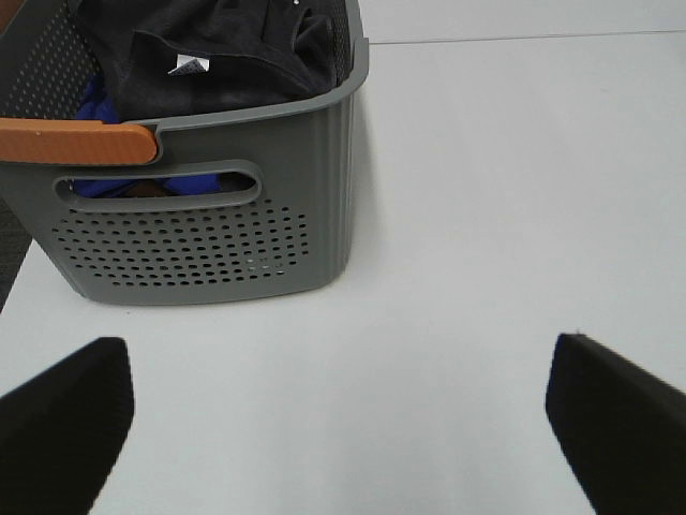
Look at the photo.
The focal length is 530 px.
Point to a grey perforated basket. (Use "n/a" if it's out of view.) 205,241
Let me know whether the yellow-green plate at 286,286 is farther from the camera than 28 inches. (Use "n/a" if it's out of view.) n/a
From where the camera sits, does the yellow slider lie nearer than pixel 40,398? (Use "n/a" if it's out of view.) n/a
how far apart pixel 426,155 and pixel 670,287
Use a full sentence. The actual distance between pixel 426,155 and pixel 670,287 is close to 9.8 inches.
